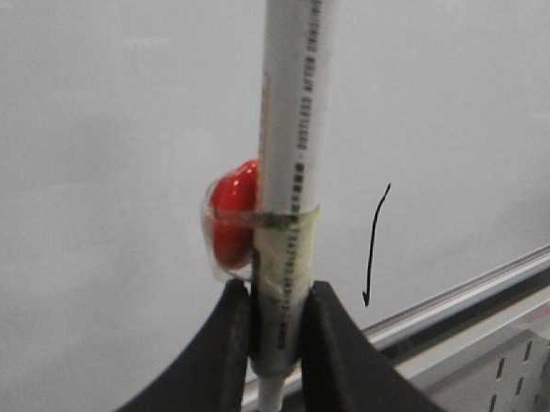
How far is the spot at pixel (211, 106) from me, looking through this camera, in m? approximately 0.187 m
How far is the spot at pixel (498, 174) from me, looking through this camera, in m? approximately 0.310 m
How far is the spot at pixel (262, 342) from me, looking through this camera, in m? approximately 0.112 m
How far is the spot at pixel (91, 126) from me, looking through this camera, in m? approximately 0.166 m
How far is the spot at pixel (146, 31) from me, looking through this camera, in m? approximately 0.166 m
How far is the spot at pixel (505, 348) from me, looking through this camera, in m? approximately 0.409 m
